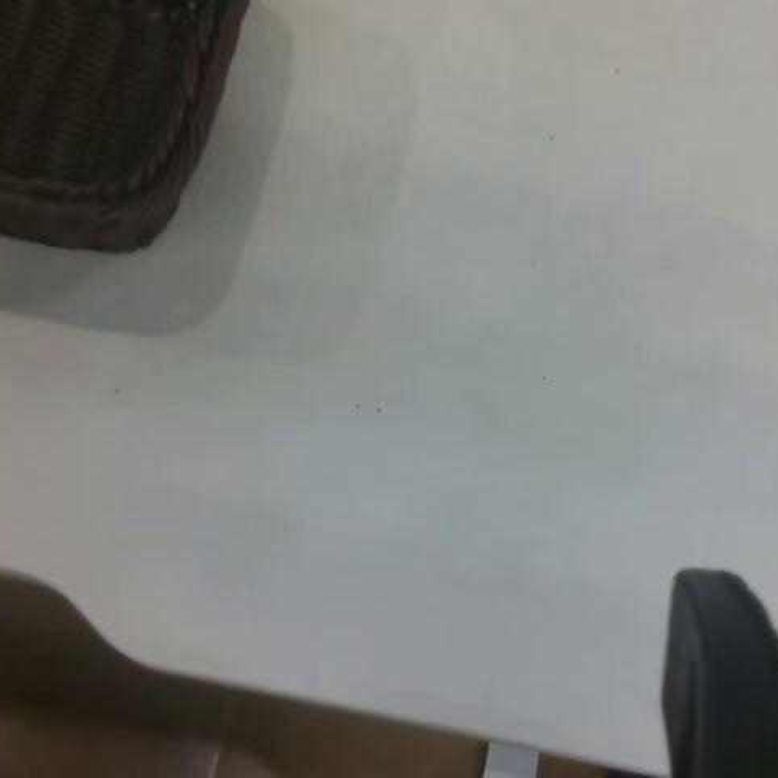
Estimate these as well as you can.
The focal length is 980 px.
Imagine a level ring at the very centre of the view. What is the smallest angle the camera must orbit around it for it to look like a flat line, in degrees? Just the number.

68

